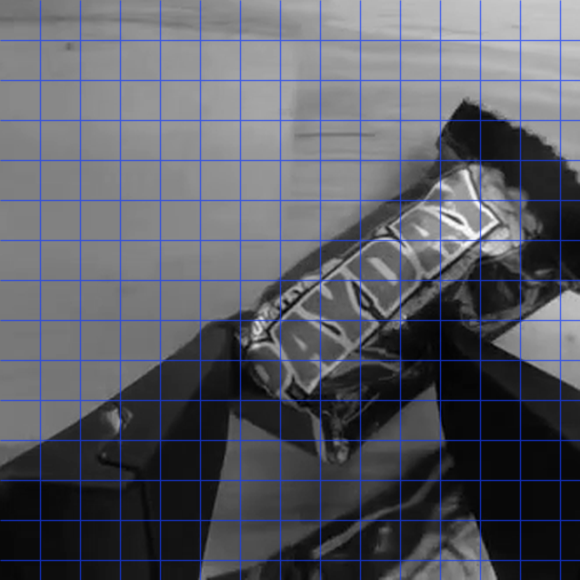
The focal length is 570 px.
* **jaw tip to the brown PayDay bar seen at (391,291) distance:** 1.8 centimeters
